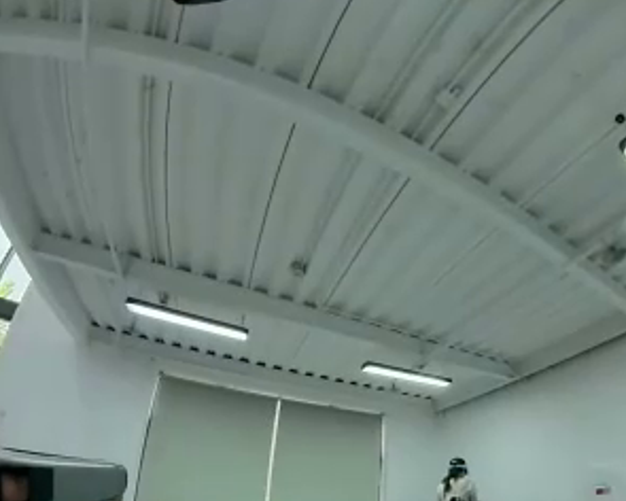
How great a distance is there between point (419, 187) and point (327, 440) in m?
3.978

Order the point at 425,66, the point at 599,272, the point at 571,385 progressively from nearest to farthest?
the point at 425,66, the point at 599,272, the point at 571,385

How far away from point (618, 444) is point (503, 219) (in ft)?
8.731

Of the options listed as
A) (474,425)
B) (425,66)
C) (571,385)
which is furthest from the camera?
(474,425)

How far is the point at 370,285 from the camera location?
2.801 m

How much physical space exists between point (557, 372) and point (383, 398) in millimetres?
2845

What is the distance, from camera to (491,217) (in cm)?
174.3

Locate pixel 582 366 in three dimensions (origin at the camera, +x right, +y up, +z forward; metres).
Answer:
(2.977, -1.146, 2.569)

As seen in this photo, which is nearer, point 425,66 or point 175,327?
point 425,66

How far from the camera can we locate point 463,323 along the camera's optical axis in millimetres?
2972

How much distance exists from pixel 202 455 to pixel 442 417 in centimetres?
382.4

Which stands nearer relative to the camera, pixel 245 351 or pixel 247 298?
pixel 247 298

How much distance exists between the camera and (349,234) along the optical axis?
2.406 metres

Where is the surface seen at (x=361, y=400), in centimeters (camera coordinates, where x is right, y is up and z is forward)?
(67.0, -232.6, 469.7)

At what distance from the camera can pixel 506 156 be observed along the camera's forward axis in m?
1.671

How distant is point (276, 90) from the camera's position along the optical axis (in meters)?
1.604

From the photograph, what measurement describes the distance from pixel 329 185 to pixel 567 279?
2.076m

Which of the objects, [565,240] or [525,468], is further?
[525,468]

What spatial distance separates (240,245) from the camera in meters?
2.715

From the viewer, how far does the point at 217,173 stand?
2230mm

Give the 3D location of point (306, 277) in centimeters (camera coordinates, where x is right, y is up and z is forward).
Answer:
(-5.7, -22.3, 286.5)

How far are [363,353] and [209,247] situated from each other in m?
2.198

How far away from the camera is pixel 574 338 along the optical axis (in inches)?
105.47
